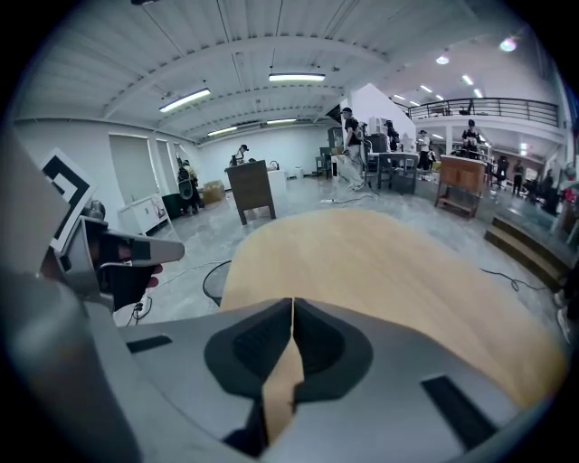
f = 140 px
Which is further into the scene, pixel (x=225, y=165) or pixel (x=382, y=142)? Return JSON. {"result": "pixel (x=225, y=165)"}
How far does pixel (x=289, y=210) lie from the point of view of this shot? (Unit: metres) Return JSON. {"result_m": 2.00}
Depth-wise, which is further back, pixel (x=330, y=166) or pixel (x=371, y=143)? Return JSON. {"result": "pixel (x=330, y=166)"}
